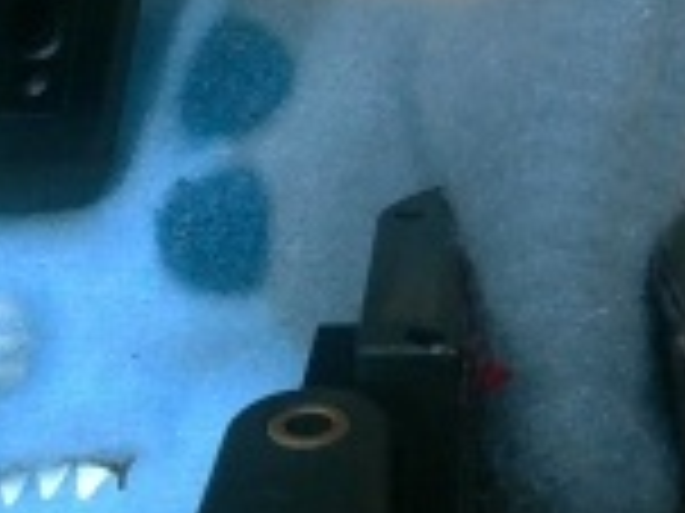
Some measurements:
Estimate the camera's range to pixel (138, 379). Answer in a sentence.
Pixel (138, 379) sits about 10.8 centimetres away.
What depth does the camera see the fuzzy blue glove near (174, 215) at? Answer in a sentence.
I'd estimate 11.2 centimetres.
Find the distance between pixel (374, 47) and the camera. Tell me briefly.
9.8 centimetres, roughly.
Distance of pixel (446, 251) from the lens? Answer in a sentence.
That's 8.5 centimetres.
Need to know how much deeper pixel (142, 47) is than pixel (365, 202). Answer in a sentence.
It's 2.4 centimetres farther away.
